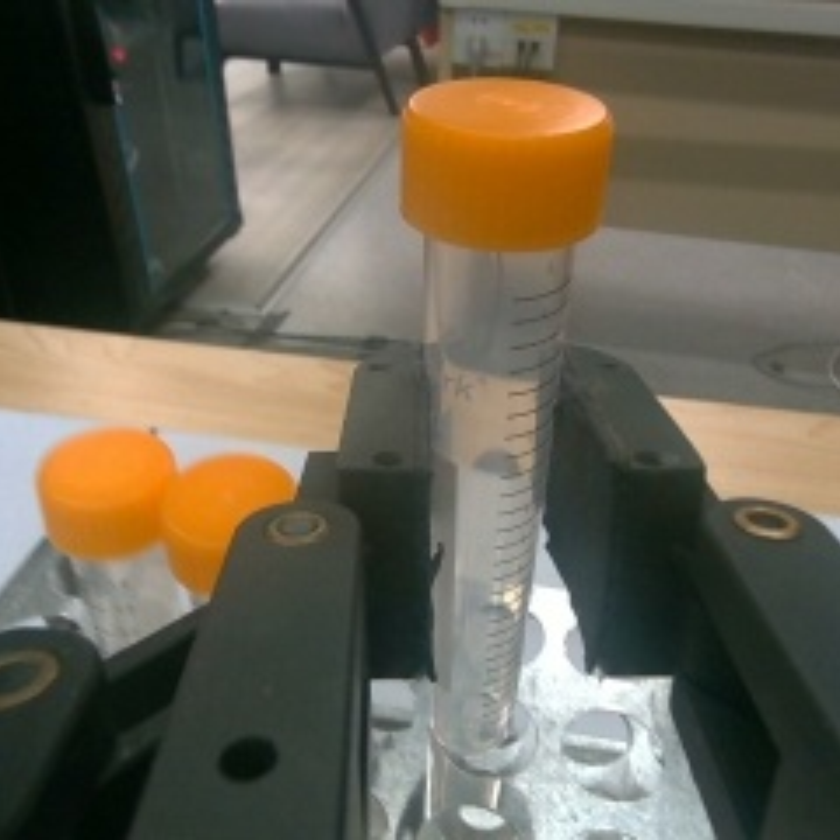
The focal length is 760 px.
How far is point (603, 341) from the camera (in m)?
1.743
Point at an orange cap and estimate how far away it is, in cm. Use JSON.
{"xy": [509, 138], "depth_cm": 6.2}
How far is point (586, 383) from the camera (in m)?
0.091
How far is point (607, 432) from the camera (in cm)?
8.1
